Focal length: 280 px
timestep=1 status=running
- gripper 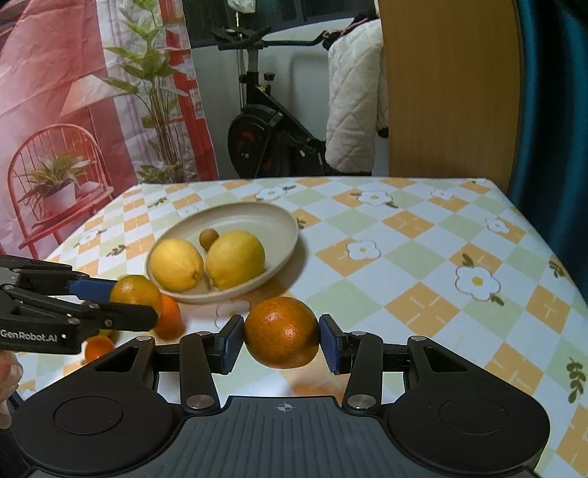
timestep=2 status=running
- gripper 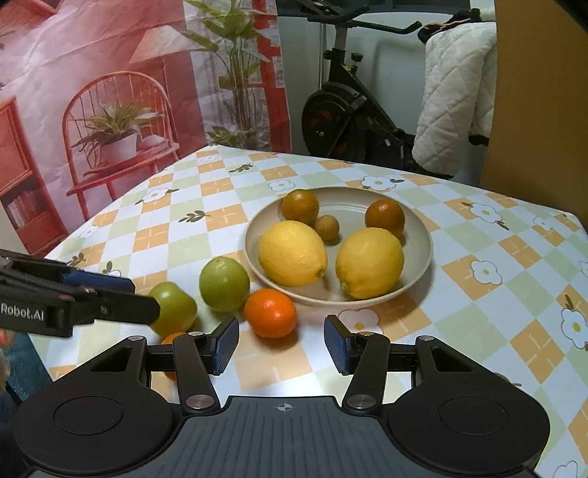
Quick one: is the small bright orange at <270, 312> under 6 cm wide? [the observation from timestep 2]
yes
